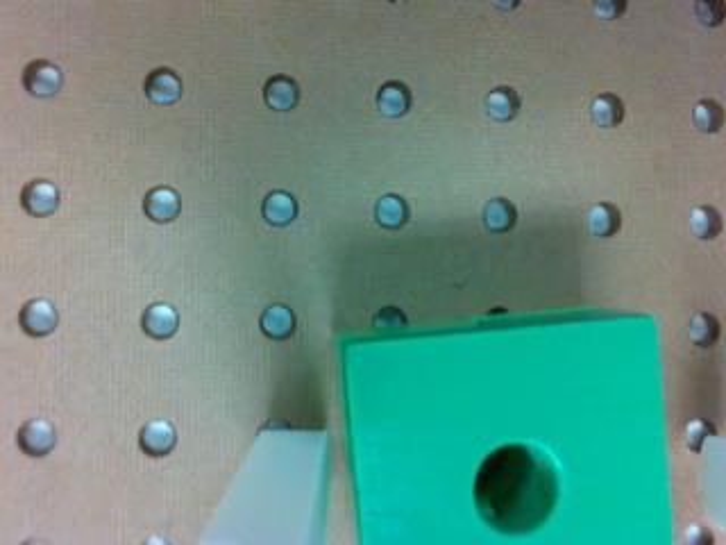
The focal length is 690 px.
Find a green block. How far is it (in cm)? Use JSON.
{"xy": [500, 430], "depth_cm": 13.0}
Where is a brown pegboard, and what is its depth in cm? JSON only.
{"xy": [96, 378], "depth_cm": 15.1}
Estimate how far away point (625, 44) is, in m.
0.165
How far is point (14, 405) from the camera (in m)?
0.150
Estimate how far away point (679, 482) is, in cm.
16.8
